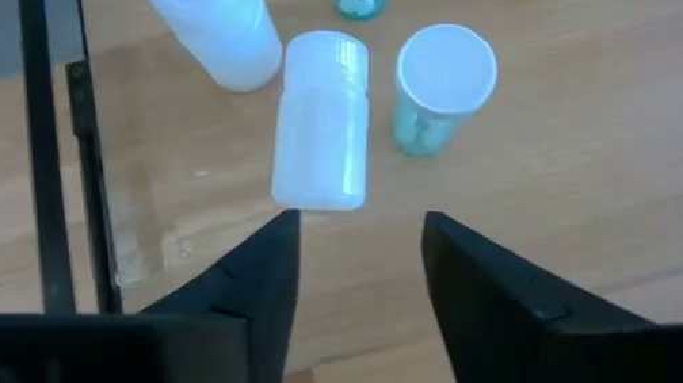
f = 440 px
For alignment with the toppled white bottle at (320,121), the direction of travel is left.
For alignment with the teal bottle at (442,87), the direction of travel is right.
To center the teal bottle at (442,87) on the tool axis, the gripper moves 0.021 m right and 0.033 m up.
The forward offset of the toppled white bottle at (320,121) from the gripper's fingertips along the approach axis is 0.046 m.
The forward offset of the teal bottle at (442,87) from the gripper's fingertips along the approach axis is 0.020 m.
